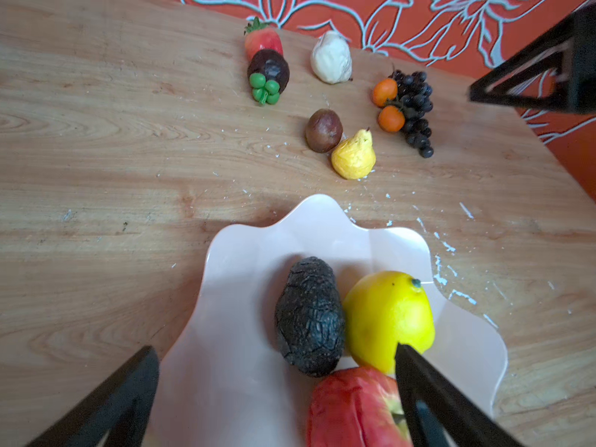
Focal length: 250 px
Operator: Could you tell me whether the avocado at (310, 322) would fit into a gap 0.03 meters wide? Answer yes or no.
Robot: no
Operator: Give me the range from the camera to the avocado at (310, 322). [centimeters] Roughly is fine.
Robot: 18
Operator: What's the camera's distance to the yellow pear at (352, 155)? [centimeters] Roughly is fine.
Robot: 32
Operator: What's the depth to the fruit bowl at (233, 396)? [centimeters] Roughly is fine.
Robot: 18
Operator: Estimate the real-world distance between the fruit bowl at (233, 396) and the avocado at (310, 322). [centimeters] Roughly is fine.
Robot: 7
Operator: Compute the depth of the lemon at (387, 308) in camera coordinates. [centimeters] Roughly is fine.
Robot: 17
